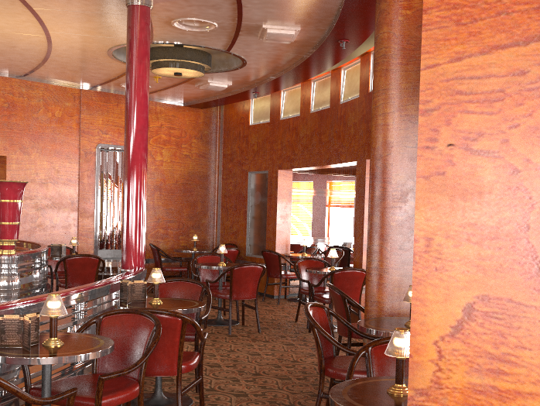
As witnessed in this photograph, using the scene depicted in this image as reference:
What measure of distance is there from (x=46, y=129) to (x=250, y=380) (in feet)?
20.3

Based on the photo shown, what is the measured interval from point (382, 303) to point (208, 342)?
9.28 feet

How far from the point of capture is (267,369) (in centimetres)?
602

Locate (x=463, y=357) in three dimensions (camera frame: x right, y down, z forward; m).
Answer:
(0.38, 0.30, 1.33)

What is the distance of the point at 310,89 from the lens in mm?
10068

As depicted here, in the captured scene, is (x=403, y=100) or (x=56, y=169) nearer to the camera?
(x=403, y=100)

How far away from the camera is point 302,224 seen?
11.3 metres

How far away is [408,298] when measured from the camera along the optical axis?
422cm

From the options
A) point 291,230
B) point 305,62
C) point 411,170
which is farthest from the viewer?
point 291,230

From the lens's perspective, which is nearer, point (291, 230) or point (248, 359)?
point (248, 359)

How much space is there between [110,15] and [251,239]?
5694mm

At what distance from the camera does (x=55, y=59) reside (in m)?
8.82

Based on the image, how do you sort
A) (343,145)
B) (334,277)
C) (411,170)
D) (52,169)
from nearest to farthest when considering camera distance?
(411,170) < (334,277) < (343,145) < (52,169)

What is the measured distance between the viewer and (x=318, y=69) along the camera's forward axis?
8488 millimetres

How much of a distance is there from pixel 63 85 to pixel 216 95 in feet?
7.58

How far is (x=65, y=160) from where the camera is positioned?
34.6ft

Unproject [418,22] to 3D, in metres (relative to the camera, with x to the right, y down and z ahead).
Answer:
(1.06, -1.28, 4.91)

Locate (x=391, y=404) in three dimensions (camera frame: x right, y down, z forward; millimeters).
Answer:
(442, 736, 2458)

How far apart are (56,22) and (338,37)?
2804mm

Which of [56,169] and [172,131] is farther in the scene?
[172,131]

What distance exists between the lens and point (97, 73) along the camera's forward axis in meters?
9.63

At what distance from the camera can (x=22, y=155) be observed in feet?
33.1

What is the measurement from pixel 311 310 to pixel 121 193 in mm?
7420
